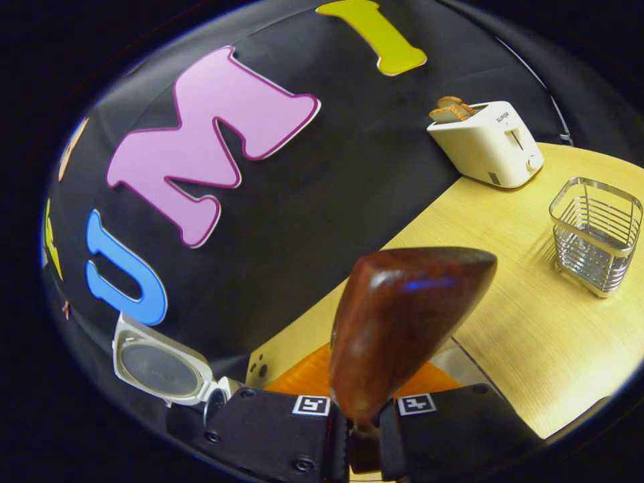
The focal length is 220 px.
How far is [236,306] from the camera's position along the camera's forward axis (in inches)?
20.34

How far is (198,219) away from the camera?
37.3cm

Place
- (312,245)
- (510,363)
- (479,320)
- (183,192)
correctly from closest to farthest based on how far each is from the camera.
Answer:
(510,363) → (479,320) → (183,192) → (312,245)

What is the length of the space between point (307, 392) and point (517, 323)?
253 millimetres

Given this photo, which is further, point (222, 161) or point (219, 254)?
point (219, 254)

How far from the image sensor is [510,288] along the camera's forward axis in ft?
0.645

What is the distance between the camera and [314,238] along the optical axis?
0.472 meters

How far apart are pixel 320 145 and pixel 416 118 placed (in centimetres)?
23.0

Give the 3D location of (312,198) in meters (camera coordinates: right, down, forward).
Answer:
(-0.020, -0.096, 0.423)

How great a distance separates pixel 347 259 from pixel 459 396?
18.61 inches

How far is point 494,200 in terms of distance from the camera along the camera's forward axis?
0.317 m

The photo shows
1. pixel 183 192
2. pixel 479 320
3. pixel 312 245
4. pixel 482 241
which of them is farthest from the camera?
pixel 312 245

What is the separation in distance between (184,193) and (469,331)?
52.9 cm

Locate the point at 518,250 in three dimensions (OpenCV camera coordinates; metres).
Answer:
(0.283, 0.013, 0.217)

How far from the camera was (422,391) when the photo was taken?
0.066 m

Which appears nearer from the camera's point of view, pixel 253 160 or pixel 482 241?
pixel 482 241

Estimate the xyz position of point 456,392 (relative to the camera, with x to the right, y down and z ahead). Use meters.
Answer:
(0.053, 0.072, 0.055)

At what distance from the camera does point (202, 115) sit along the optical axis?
0.906 ft

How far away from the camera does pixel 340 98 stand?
321 millimetres

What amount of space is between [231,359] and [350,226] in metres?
0.651

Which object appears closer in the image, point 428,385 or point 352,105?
point 428,385

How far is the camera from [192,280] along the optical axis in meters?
0.434

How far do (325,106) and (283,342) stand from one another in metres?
0.684
